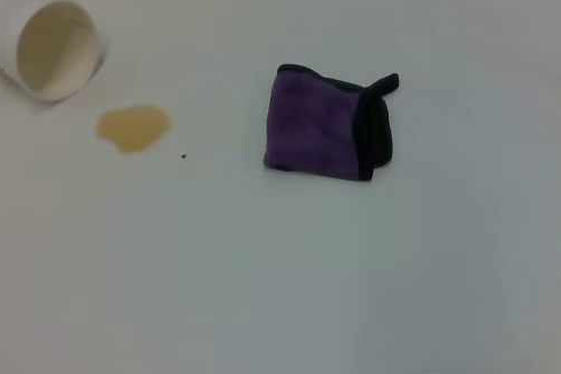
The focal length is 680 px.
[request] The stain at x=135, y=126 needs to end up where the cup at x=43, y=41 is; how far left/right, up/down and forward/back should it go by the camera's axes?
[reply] 3.2 inches left, 3.0 inches up, 0.0 inches forward
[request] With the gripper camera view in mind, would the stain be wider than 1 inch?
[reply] yes
